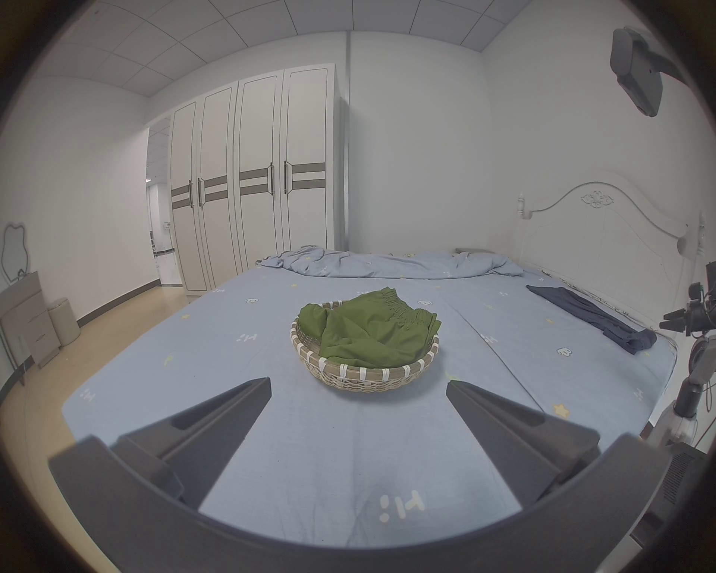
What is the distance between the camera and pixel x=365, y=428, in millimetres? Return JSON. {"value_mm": 237}
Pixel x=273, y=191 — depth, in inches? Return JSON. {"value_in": 50.2}
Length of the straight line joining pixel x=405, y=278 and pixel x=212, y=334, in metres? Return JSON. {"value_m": 0.793}
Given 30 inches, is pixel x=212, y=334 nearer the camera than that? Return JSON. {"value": true}
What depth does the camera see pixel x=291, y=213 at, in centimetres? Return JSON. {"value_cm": 134.2}
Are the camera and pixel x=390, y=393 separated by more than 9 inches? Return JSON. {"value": true}
